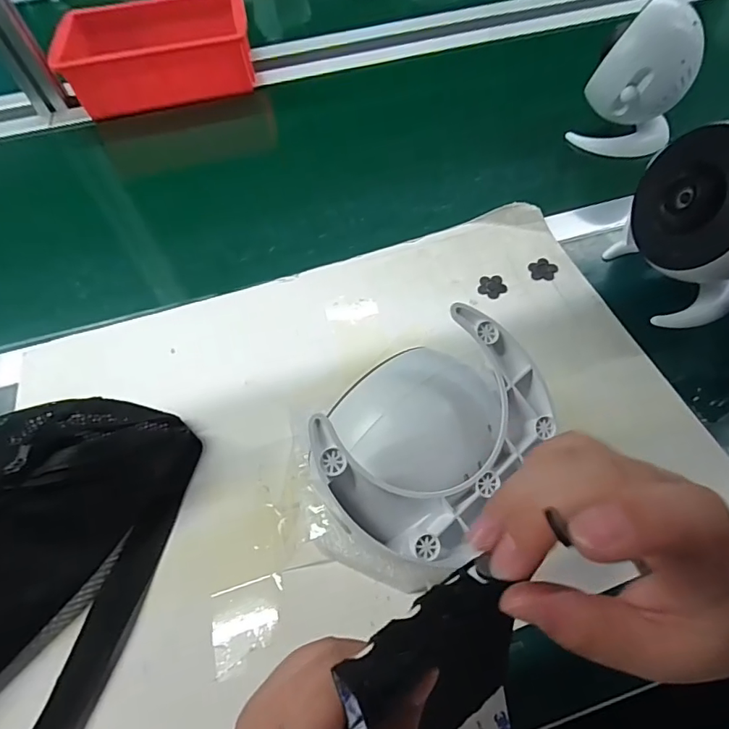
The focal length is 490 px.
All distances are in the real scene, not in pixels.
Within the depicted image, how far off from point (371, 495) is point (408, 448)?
0.107 feet

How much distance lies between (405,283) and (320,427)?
270mm

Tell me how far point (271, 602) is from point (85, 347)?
0.953ft

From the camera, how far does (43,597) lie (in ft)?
1.067

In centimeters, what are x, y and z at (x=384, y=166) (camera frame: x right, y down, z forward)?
(4.7, -40.1, 100.5)

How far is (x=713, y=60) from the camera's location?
104.8 cm

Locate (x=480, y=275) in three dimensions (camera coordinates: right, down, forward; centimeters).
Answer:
(11.0, -8.3, 45.1)

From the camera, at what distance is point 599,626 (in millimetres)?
148

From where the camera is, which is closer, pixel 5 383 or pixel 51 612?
pixel 51 612

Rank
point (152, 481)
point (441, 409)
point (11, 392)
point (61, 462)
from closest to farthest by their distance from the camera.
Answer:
point (441, 409), point (61, 462), point (152, 481), point (11, 392)

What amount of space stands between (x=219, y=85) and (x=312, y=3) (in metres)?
0.494

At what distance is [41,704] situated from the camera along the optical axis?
11.62 inches

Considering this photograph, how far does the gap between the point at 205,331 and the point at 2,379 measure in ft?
0.561

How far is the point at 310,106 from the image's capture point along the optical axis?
3.088 feet

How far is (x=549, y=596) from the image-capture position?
15.3cm

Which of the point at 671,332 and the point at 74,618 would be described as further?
the point at 671,332

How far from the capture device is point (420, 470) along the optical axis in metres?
0.236

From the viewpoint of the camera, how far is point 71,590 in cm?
33.1

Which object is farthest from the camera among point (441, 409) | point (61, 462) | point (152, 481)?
point (152, 481)

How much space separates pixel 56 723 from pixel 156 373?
23.7 cm

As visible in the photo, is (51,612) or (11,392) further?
(11,392)

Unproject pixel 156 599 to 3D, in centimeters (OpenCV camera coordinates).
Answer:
(-13.1, 15.1, 32.5)

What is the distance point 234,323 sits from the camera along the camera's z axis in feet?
1.517
